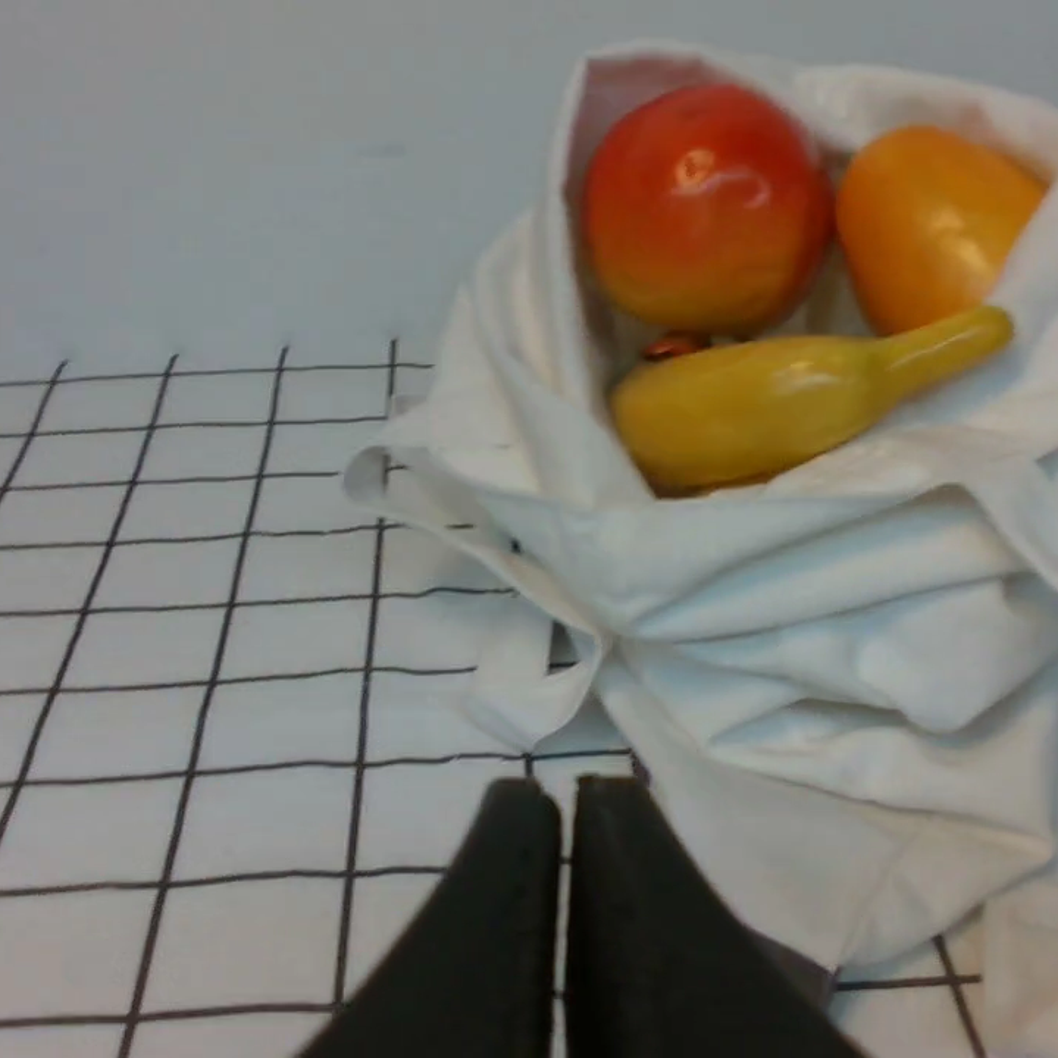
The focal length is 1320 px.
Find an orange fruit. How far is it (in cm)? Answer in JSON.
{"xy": [939, 200], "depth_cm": 36.2}
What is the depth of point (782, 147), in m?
0.37
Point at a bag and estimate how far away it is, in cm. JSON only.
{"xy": [861, 663], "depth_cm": 32.9}
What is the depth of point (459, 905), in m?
0.09
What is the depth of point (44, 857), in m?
0.34
